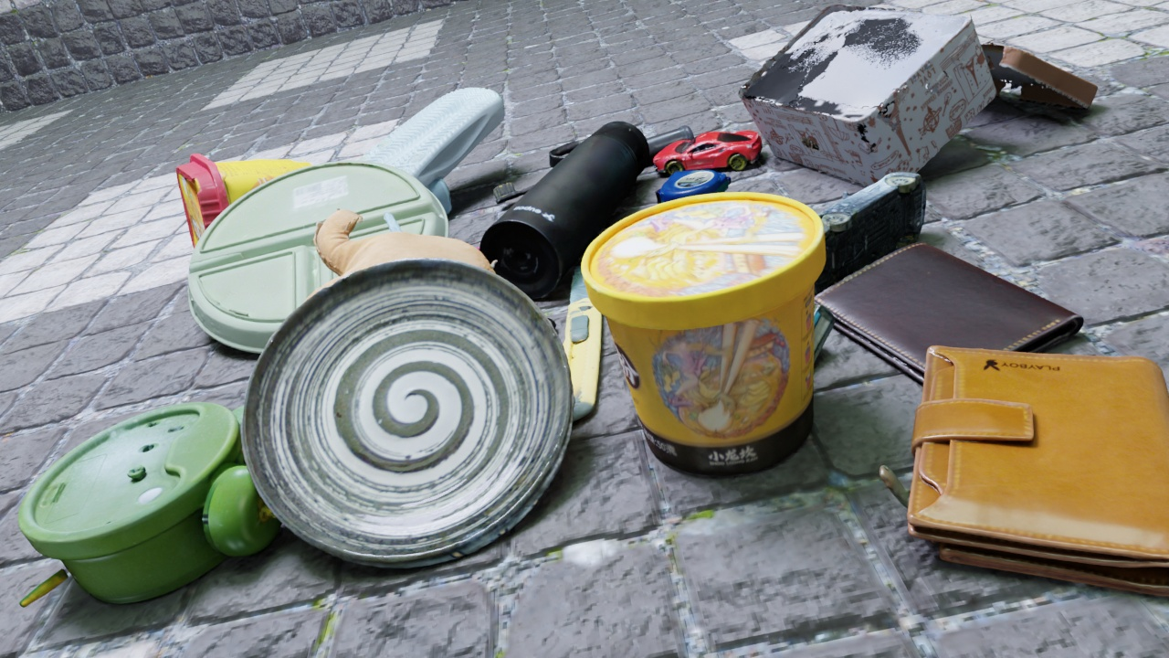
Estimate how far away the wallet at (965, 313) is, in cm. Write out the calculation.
Edges: (817, 296), (1081, 325)
Physical size across the line of sight ≈ 15.8 cm
Size in pixels = sqrt((1081 - 817)^2 + (325 - 296)^2) = 266 px
Focal length ≈ 840 px
Depth = focal length * physical size / size in pixels = 840 * 15.8 / 266 = 49.9 cm
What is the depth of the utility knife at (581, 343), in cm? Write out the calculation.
Edges: (582, 274), (573, 419)
Physical size across the line of sight ≈ 10.0 cm
Size in pixels = sqrt((582 - 573)^2 + (419 - 274)^2) = 145 px
Depth = focal length * physical size / size in pixels = 840 * 10.0 / 145 = 57.9 cm
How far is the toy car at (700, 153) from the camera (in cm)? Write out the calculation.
Edges: (654, 155), (761, 148)
Physical size across the line of sight ≈ 10.4 cm
Size in pixels = sqrt((761 - 654)^2 + (155 - 148)^2) = 107 px
Depth = focal length * physical size / size in pixels = 840 * 10.4 / 107 = 81.6 cm
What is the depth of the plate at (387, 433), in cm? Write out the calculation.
Edges: (243, 414), (572, 414)
Physical size across the line of sight ≈ 18.1 cm
Size in pixels = 572 - 243 = 329 px
Depth = focal length * physical size / size in pixels = 840 * 18.1 / 329 = 46.2 cm
